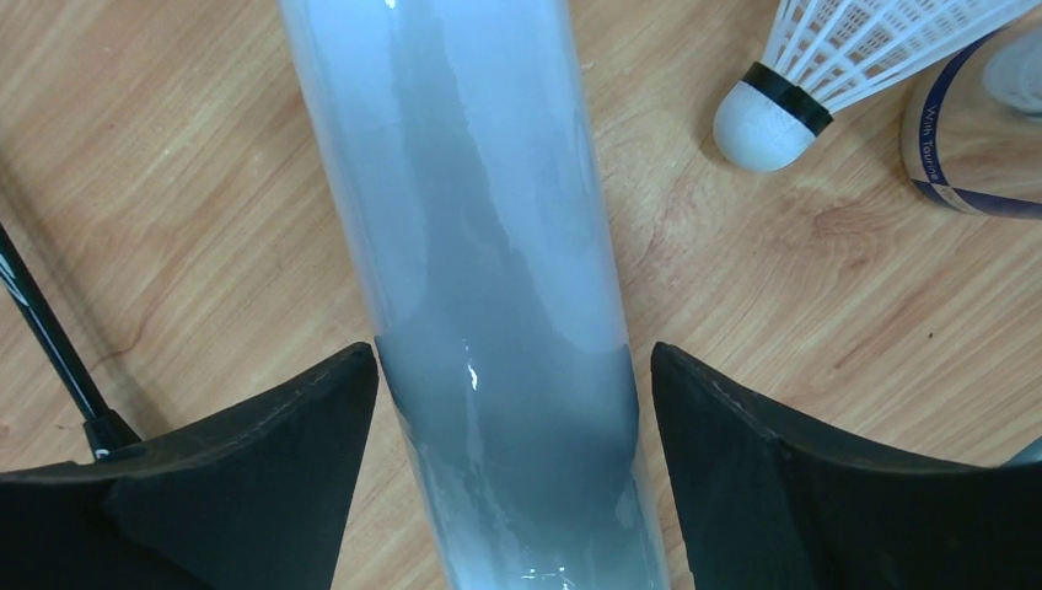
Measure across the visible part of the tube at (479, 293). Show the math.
Physical span ≈ 5.8 cm
Endpoints: (368, 314), (615, 268)
Span in pixels = √((615 − 368)² + (314 − 268)²) = 251 px
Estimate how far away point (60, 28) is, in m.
0.154
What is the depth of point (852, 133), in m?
0.162
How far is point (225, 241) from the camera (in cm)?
16.8
